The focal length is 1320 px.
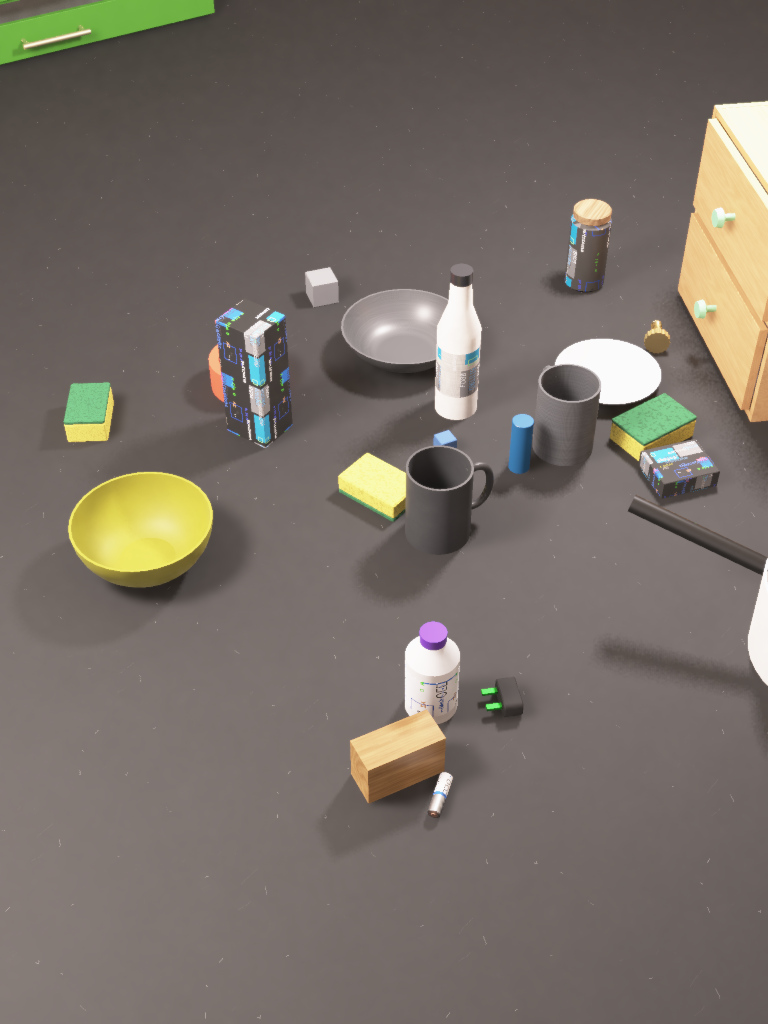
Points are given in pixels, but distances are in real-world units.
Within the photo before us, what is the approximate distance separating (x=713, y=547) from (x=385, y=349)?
26.05 inches

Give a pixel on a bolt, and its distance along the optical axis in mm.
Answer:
[656,338], 1966 mm

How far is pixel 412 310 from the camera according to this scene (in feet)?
6.636

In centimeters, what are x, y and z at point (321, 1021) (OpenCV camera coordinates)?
(-5.9, 47.9, 124.2)

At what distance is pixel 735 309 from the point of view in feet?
6.077

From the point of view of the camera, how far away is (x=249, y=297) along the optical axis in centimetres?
209.3

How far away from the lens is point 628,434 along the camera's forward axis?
1.802 meters

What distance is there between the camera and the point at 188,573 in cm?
166.0

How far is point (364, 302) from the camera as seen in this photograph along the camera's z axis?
2.002m

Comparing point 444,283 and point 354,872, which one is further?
point 444,283

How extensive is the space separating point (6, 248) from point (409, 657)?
116.5cm

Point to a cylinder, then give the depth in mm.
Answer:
[521, 443], 1753 mm

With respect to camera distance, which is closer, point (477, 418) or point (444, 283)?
point (477, 418)

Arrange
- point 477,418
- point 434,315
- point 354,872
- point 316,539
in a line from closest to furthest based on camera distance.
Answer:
point 354,872 < point 316,539 < point 477,418 < point 434,315

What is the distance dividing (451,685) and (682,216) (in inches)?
45.43

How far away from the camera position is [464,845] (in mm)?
1377

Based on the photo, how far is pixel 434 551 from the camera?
66.07 inches

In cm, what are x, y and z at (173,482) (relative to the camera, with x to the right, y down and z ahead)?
(-27.0, -3.8, 169.1)

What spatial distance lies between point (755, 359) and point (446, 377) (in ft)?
1.388
